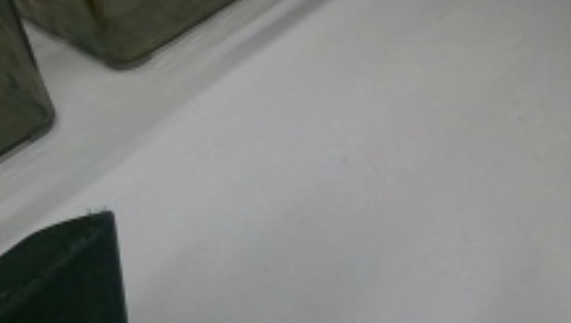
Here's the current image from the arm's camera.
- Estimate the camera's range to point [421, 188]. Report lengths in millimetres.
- Roughly 190 millimetres from the viewpoint.
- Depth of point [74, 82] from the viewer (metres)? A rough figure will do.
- About 0.23 metres.
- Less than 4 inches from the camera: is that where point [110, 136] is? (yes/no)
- no
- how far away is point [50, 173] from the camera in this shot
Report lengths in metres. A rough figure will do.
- About 0.20 metres from the camera.
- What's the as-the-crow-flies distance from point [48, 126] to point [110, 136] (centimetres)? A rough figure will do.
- My estimate is 2 centimetres.
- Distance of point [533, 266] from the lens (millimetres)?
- Its depth is about 166 millimetres.
